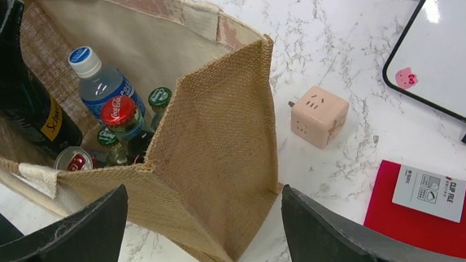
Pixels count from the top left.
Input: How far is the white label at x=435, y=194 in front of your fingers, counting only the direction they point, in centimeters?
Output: approximately 12.1 cm
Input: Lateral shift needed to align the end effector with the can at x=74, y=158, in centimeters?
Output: 15.0 cm left
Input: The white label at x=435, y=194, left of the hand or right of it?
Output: right
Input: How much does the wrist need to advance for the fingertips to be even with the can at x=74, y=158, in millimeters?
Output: approximately 151 mm
